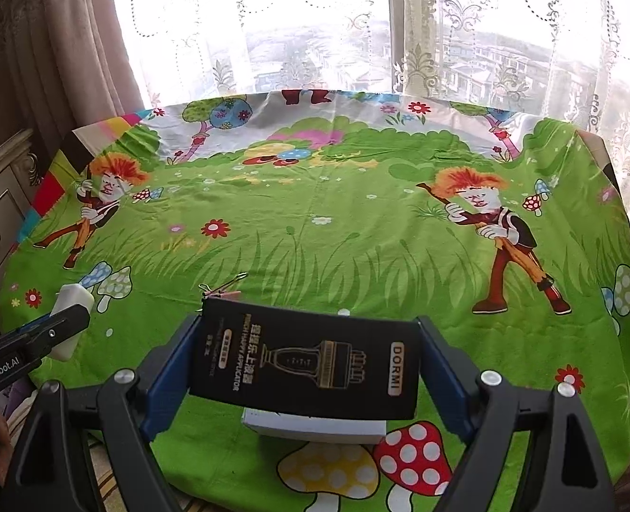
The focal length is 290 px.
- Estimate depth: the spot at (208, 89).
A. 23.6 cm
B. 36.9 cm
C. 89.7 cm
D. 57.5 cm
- D.
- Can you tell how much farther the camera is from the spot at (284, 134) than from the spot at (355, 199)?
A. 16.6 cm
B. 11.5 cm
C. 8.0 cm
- A.
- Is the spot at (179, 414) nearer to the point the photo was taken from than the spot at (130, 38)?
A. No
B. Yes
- B.
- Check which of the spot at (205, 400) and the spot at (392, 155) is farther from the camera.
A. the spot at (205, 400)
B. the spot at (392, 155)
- B.
